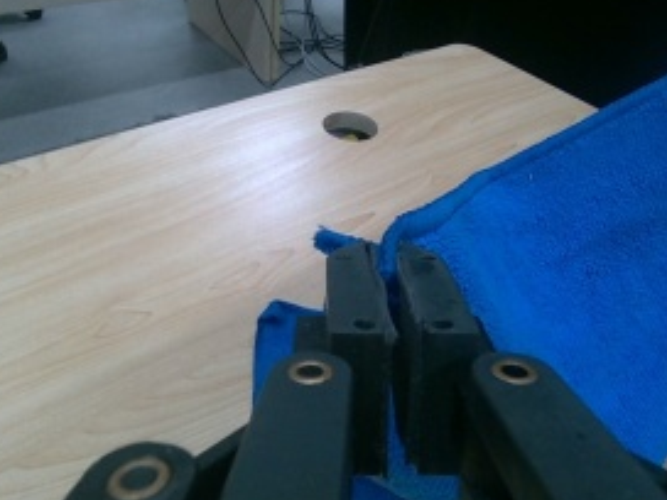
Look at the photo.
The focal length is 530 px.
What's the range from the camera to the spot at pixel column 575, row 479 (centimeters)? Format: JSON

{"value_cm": 5.3}

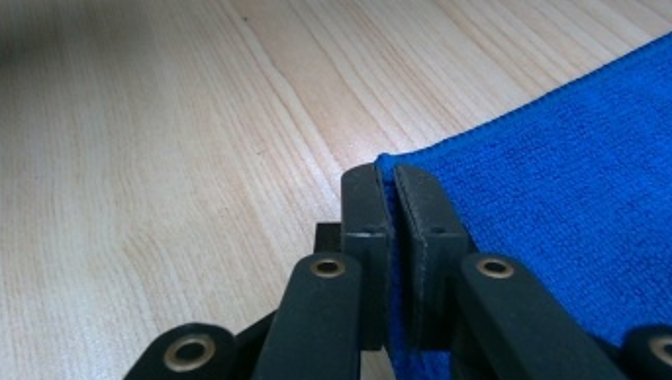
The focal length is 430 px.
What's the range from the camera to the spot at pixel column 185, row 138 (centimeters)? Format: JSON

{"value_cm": 14.4}

